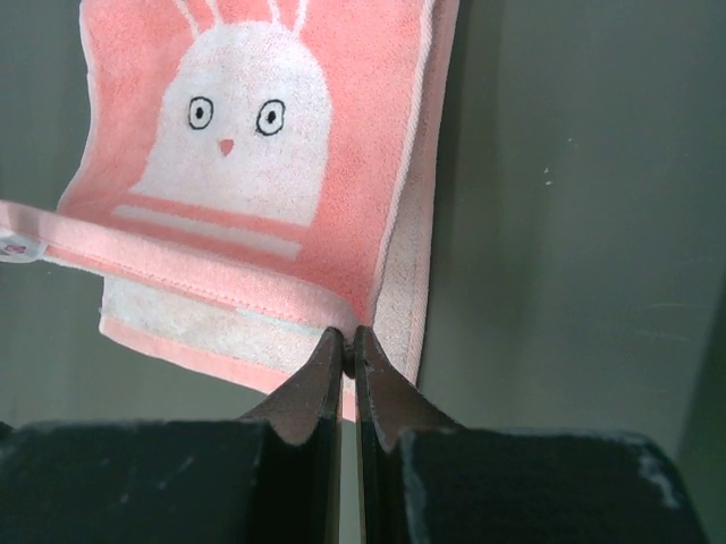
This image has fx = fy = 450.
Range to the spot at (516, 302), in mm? 196 millimetres
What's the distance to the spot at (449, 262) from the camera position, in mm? 208 millimetres
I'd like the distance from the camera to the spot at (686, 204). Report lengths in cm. 16.7 centimetres
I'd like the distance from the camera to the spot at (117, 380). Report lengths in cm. 31.6 centimetres
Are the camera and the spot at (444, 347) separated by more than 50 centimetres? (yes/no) no
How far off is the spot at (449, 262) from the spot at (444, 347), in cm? 4.0 centimetres
